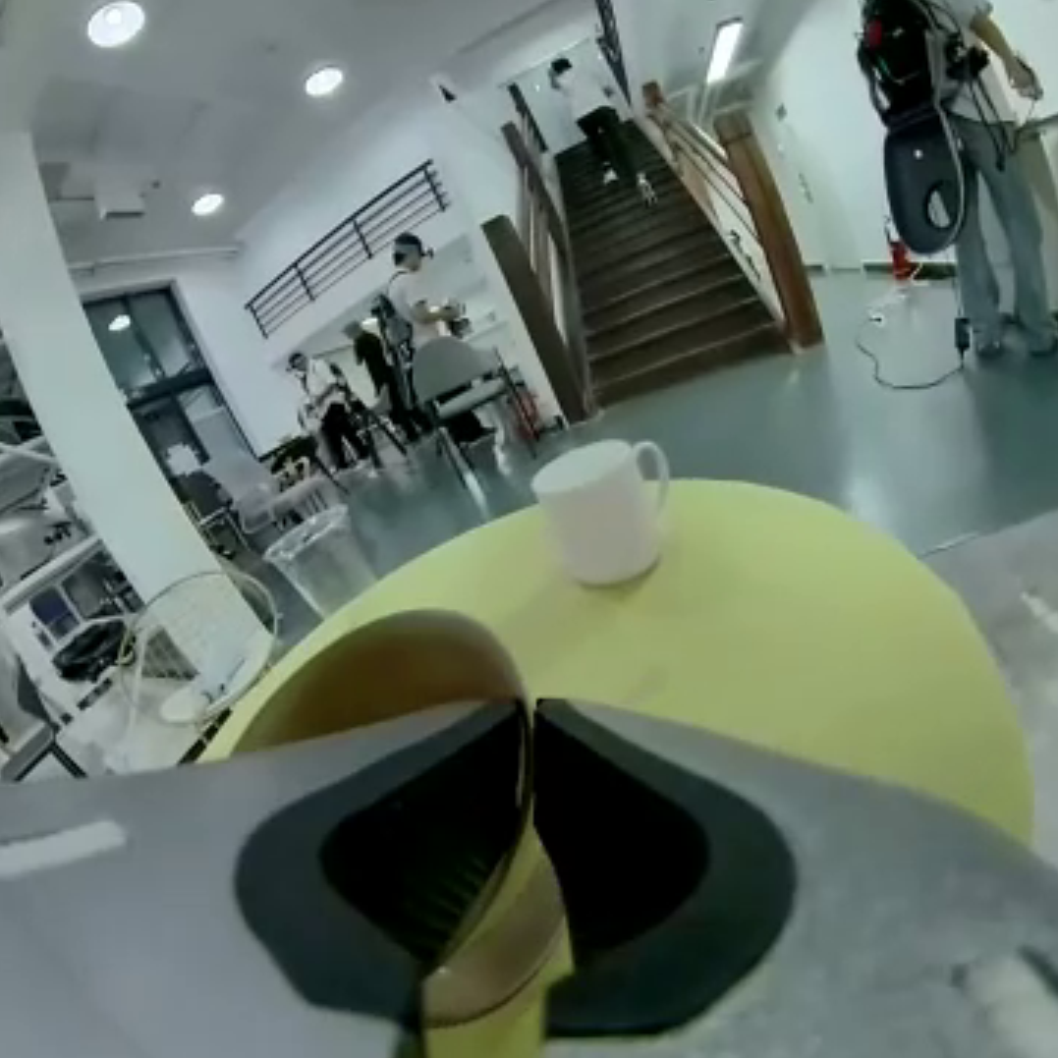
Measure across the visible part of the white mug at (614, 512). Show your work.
True span ~ 9.4 cm
Edge pixels: (543, 512), (664, 512)
Span in pixels = 664 - 543 = 121 px
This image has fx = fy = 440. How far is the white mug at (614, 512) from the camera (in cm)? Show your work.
Depth = focal length * true span / span in pixels = 440 * 9.4 / 121 = 34.2 cm
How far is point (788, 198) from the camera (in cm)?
420.2
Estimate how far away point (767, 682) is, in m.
0.209
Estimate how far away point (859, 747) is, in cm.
15.5
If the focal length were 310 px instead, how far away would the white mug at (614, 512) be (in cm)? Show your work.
Depth = focal length * true span / span in pixels = 310 * 9.4 / 121 = 24.1 cm
